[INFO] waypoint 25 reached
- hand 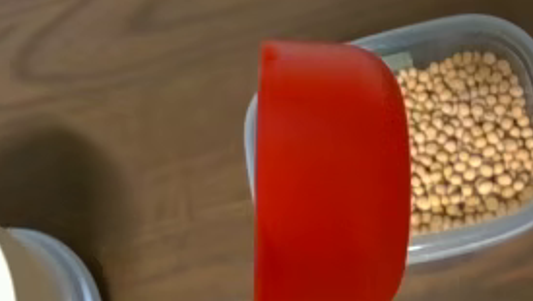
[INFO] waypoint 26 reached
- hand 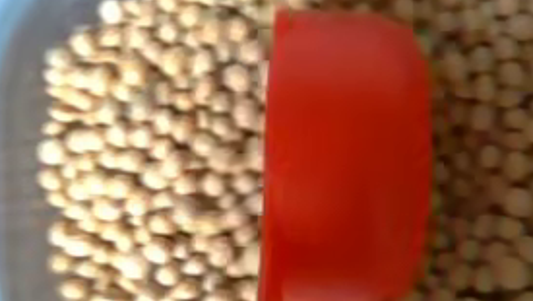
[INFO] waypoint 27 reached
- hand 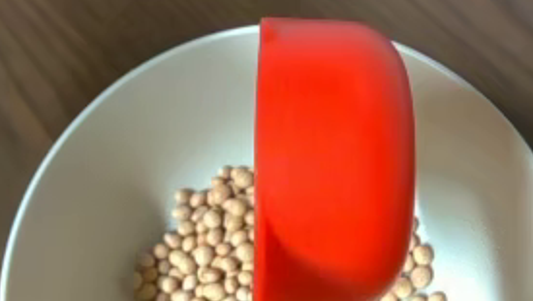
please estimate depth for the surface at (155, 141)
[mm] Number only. 235
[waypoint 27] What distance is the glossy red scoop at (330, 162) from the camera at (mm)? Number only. 96
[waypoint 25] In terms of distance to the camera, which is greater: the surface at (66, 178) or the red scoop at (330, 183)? surface at (66, 178)
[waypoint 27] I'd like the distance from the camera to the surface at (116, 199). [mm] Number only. 232
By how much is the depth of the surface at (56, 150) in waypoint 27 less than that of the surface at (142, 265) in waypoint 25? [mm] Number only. 220
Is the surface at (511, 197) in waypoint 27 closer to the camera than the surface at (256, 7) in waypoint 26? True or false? False
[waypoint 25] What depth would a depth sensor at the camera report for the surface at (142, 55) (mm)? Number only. 472
